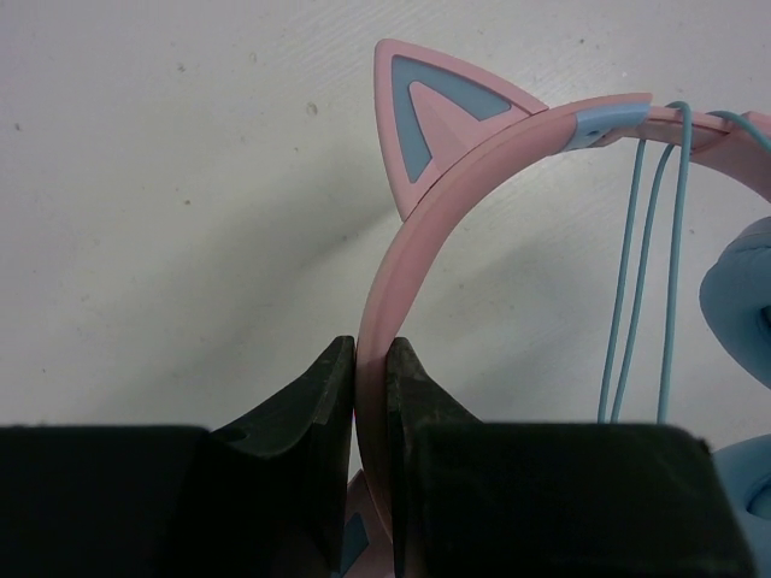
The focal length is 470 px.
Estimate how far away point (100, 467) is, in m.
0.033
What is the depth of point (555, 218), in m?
0.309
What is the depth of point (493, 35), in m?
0.292
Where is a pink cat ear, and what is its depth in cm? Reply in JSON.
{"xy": [440, 105], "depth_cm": 13.3}
